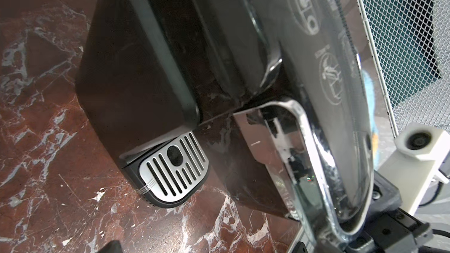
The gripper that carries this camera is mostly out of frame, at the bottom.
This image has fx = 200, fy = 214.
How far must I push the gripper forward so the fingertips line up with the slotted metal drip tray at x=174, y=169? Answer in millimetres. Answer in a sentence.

Projected onto the approach axis, the distance from the fingertips to the slotted metal drip tray at x=174, y=169 comes to 160 millimetres.

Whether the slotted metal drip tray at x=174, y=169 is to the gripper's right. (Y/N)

N

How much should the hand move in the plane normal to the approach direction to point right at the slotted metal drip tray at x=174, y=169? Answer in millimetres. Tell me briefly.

Move 58 millimetres left and 71 millimetres down.

